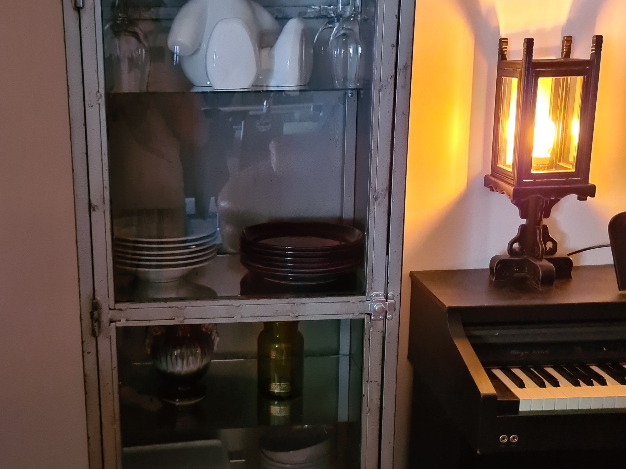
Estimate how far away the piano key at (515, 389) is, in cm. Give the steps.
Edge pixels: (498, 368), (529, 411)
Physical size ≈ 10.8 cm
Size in pixels = √((529 - 498)² + (411 - 368)²) = 53 px
Focal length ≈ 790 px
Depth = focal length · physical size / size in pixels = 790 · 10.8 / 53 = 161.0 cm
